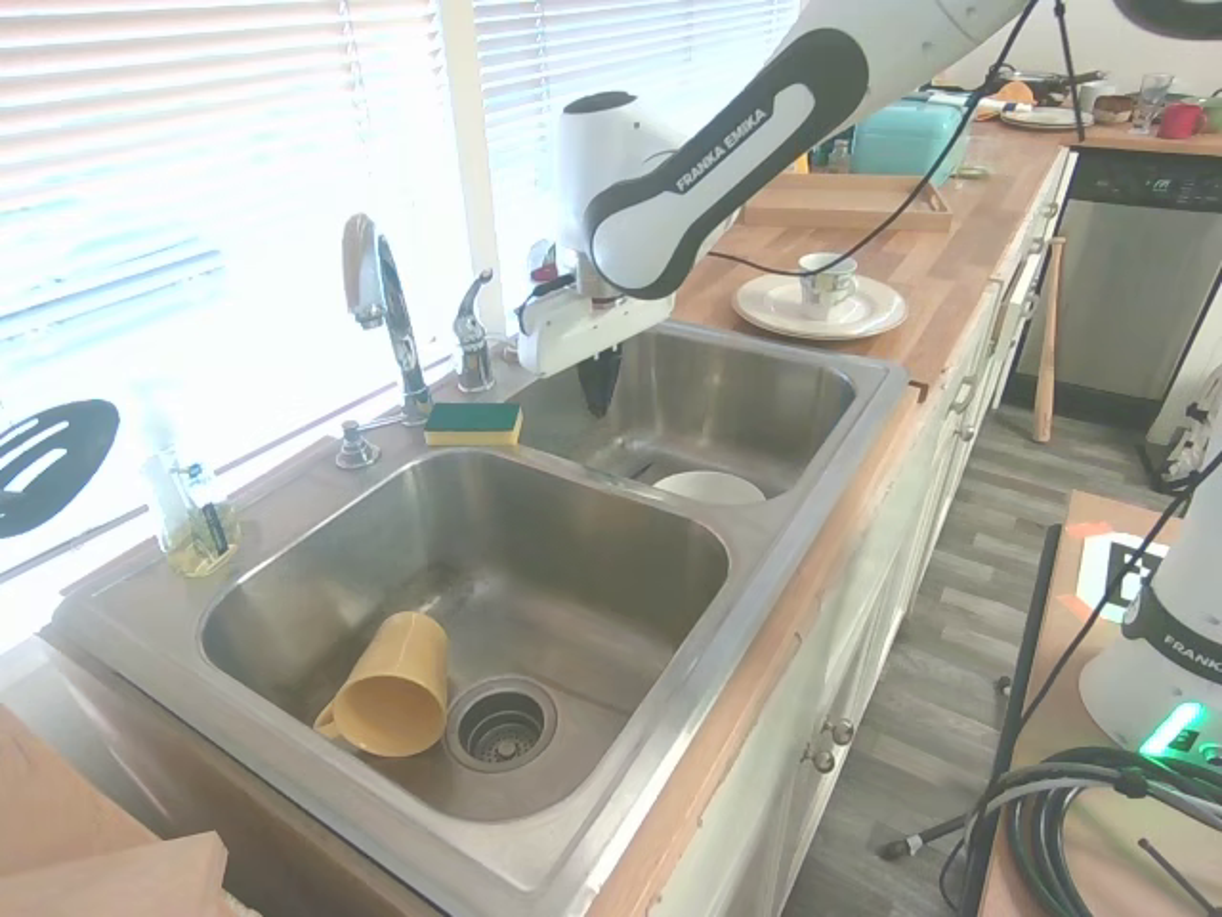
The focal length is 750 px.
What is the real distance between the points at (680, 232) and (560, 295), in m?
0.200
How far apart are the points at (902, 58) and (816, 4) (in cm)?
7.1
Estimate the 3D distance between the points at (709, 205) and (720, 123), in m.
0.058
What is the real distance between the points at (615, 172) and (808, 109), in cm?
20.6
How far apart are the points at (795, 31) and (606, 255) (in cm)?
20.7
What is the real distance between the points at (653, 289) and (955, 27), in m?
0.271
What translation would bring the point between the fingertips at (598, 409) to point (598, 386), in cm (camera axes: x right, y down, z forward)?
0.1, -2.4, -3.9
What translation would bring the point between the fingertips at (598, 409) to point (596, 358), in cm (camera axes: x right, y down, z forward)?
-0.1, -5.3, -6.6
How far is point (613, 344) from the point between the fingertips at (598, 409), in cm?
9.2
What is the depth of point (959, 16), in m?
0.500
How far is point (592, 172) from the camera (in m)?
0.674
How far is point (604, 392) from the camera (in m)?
0.874
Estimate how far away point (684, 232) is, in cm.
58.8
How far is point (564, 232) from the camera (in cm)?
73.1
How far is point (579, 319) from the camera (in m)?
0.777
